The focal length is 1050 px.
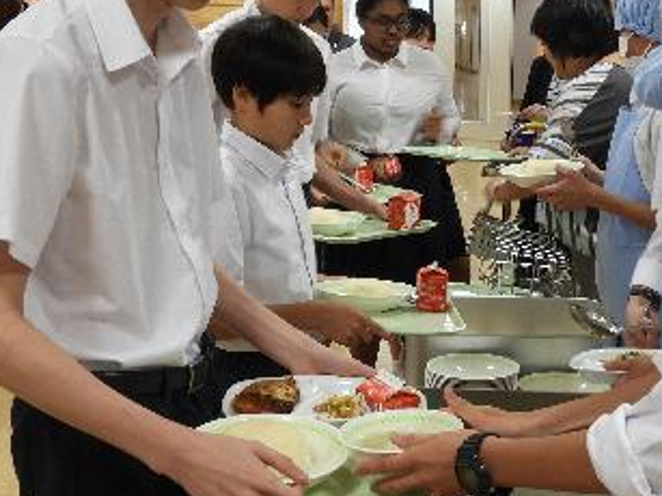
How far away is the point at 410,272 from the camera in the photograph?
3601mm

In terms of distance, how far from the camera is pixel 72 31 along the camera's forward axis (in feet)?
3.62

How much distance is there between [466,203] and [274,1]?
643 cm

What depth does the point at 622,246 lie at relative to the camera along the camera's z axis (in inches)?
111

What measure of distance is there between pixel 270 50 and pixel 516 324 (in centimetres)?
79

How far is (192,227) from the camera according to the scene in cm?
125

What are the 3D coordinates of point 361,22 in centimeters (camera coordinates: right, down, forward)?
(12, -87, 400)

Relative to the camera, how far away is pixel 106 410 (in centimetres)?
106

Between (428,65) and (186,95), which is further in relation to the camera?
(428,65)

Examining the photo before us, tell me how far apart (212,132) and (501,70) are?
47.9 feet

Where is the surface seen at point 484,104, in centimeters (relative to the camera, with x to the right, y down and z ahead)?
(231, -217, 1562)

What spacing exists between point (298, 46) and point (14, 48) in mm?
1084

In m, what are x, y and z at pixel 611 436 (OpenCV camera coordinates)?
(0.28, 0.19, 1.04)

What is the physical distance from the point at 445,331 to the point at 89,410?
1056 millimetres

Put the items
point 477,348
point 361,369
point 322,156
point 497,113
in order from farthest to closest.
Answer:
1. point 497,113
2. point 322,156
3. point 477,348
4. point 361,369

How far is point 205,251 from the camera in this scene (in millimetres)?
1274

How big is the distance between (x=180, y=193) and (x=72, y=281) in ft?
0.54

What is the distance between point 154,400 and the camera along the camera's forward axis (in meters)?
1.22

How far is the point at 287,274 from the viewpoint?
2093mm

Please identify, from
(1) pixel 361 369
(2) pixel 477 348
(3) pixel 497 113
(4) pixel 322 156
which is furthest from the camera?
(3) pixel 497 113

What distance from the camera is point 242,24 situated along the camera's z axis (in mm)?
2112

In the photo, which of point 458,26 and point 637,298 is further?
point 458,26

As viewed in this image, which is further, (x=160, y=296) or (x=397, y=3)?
(x=397, y=3)
